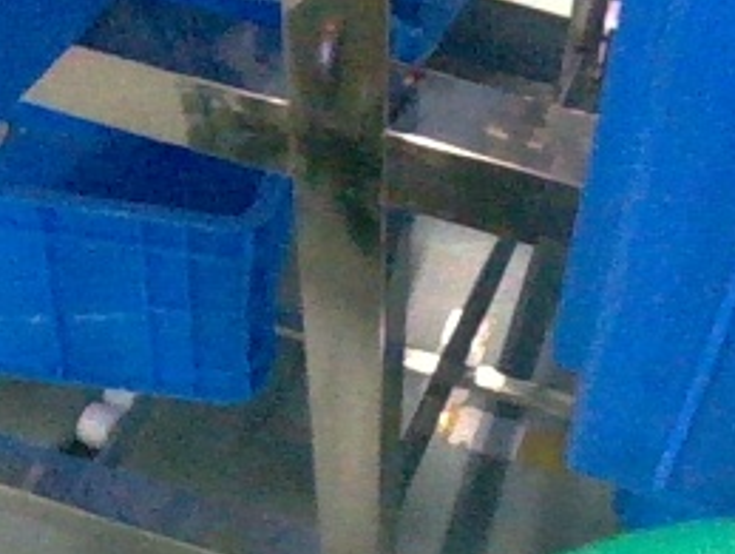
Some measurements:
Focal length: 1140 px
Prompt: Which one is more in the foreground, the surface at (557, 188) or the surface at (699, 1)?
Response: surface at (699, 1)

Prompt: What's the z-distance of the surface at (662, 433) from the camera (centimeters)? Digits only.
Response: 26.1

Prompt: What depth would a depth sensor at the camera report for the surface at (7, 251) (centimeters)? Digits only.
Response: 78.1

Prompt: From where this photo was taken, how far away is the surface at (398, 188) (centimeters)? Digits only.
Response: 43.3

Prompt: Camera distance of the surface at (384, 46) (centimeters)? Digits only.
Response: 38.9

Prompt: If you measured straight from the surface at (180, 359) to the surface at (398, 188) with a ruler, what would you get (centimeters)? Digits only.
Response: 42.6

Prompt: Depth to the surface at (180, 359), please. [centimeters] Digits only.
Response: 82.4

Prompt: Distance between the surface at (384, 46) and the surface at (662, 433) please
[centimeters] Digits only.
Response: 18.1

